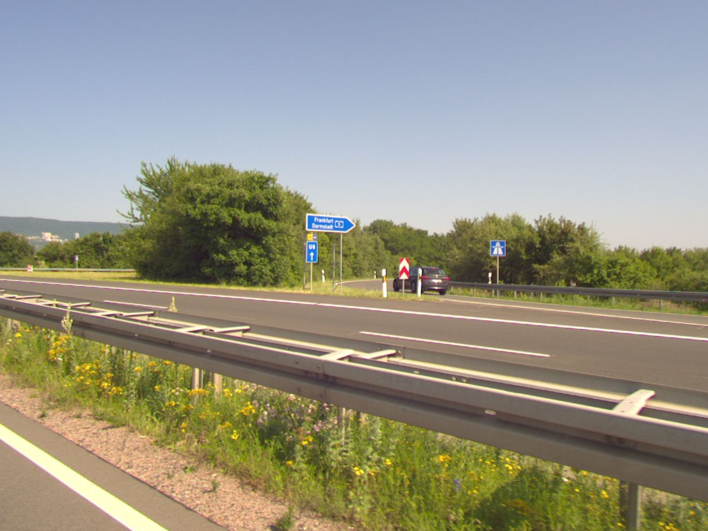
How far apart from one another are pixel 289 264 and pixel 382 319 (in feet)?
69.6

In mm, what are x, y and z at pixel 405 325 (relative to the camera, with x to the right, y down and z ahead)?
(1197, 1337, 12432)

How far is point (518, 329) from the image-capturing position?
11829 millimetres

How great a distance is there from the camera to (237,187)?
30.2m

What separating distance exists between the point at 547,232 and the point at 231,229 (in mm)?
20534

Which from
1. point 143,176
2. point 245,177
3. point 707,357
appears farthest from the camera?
point 143,176

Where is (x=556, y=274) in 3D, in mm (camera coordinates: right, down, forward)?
(11280, 470, 29989)

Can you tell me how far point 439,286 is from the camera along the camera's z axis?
26967mm

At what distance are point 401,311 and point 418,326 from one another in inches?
128

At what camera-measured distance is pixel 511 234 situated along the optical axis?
36.9 metres

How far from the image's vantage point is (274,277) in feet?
104

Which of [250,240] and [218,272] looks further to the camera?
[250,240]

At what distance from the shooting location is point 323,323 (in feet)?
42.8

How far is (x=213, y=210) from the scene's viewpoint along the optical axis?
28.8m

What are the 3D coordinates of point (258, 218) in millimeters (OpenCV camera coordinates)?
(-5171, -2439, 28701)

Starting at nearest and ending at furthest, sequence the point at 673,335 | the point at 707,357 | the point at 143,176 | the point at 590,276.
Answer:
1. the point at 707,357
2. the point at 673,335
3. the point at 590,276
4. the point at 143,176

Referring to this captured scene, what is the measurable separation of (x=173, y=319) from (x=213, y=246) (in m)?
17.5

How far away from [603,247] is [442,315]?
17.7 meters

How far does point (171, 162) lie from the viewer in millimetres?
47540

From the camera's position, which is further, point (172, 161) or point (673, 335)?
point (172, 161)

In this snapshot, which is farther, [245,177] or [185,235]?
[245,177]

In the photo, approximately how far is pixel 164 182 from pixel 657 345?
45141 mm

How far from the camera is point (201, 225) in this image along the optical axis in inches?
1339
